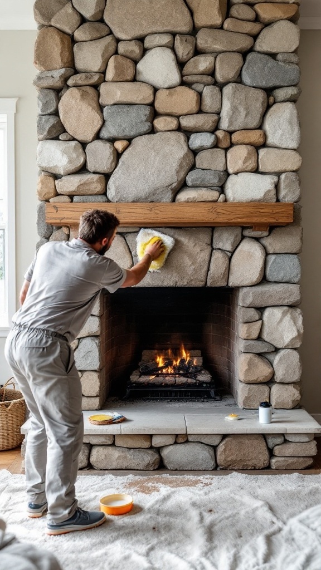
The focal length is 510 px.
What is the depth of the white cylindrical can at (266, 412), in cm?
302.3
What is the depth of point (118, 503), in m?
2.463
